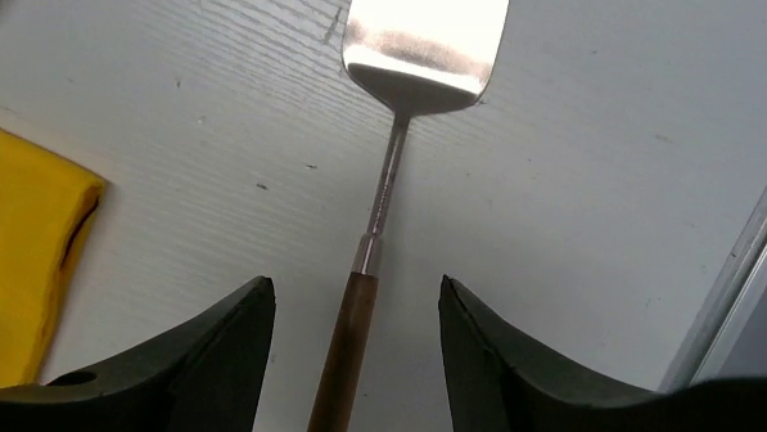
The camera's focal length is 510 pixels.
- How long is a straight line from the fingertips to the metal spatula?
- 11.7 centimetres.
